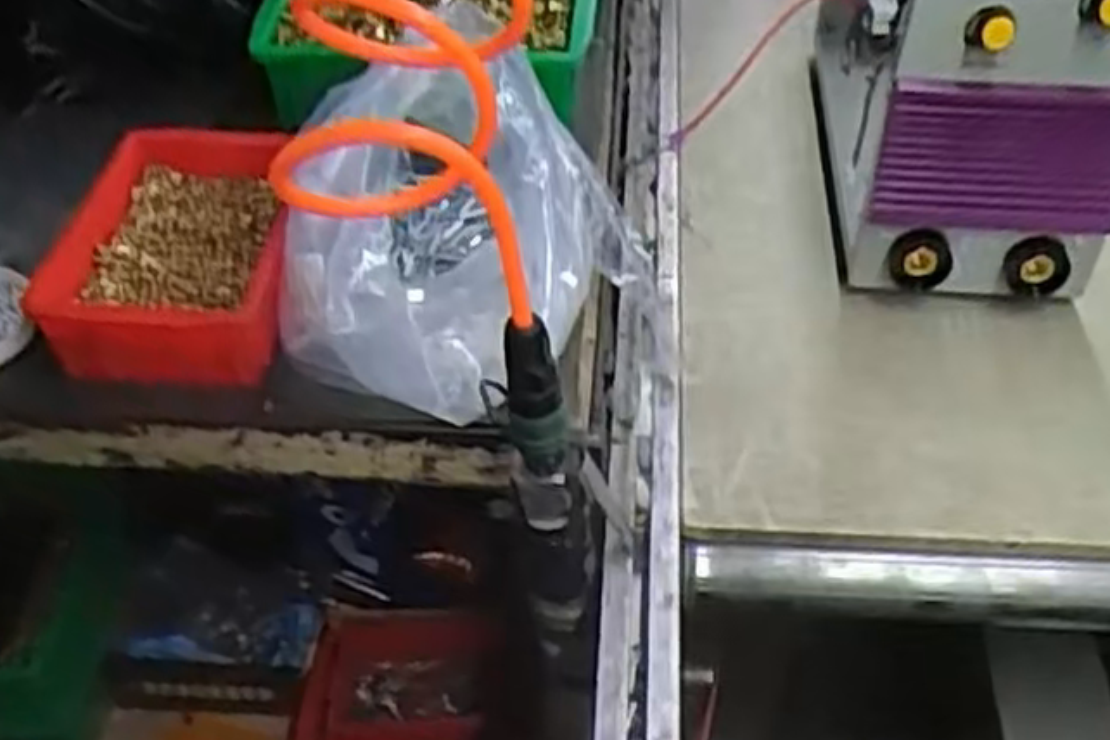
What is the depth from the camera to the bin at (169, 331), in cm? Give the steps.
Edge pixels: (25, 292), (280, 292)
Actual size across the line of sight ≈ 16.1 cm
Apparent size = 280 − 25 = 255 px
Focal length ≈ 1190 px
Distance from the camera = focal length × actual size ÷ apparent size = 1190 × 16.1 ÷ 255 = 75.1 cm
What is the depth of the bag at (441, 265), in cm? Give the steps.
Edge pixels: (282, 294), (656, 294)
Actual size across the line of sight ≈ 22.5 cm
Apparent size = 656 − 282 = 374 px
Distance from the camera = focal length × actual size ÷ apparent size = 1190 × 22.5 ÷ 374 = 71.6 cm
